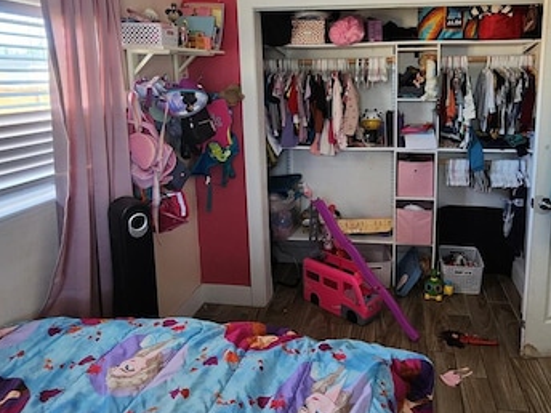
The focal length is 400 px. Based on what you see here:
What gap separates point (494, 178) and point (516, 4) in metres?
1.19

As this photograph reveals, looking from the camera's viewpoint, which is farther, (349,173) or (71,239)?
(349,173)

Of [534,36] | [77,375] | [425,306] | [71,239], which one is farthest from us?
[425,306]

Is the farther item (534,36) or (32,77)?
(534,36)

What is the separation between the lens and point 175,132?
2326 millimetres

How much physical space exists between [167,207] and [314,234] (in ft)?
4.01

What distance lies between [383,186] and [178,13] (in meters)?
1.91

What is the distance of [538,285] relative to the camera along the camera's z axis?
7.09 feet

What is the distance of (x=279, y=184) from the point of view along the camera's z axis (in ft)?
10.6

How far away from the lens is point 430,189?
2.77m

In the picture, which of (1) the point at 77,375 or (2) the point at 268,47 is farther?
(2) the point at 268,47

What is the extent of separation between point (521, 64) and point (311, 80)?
1481mm

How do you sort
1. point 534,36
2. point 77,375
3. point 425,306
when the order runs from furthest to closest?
point 425,306
point 534,36
point 77,375

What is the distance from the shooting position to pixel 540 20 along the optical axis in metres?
2.17

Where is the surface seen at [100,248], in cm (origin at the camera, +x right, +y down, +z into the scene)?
(-73, 15, 197)

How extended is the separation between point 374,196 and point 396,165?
44cm

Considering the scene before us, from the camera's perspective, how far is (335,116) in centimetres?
276

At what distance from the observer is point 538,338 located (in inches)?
88.0

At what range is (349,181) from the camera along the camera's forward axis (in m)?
3.21

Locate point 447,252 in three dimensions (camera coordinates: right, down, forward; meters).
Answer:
(1.39, 0.35, 3.11)

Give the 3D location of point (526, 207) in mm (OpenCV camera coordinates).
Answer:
(1800, 5, 2655)

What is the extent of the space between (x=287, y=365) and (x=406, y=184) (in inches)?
70.4

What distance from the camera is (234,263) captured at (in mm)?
3048
